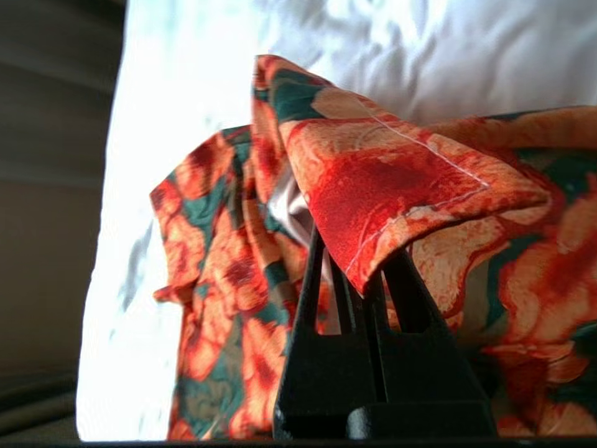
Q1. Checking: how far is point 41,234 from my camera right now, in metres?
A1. 1.230 metres

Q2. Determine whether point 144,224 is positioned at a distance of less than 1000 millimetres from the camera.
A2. yes

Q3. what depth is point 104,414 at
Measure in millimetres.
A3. 616 millimetres

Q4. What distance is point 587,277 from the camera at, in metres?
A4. 0.215 metres

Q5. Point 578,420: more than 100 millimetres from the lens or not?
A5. yes

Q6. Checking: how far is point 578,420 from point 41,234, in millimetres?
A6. 1375 millimetres

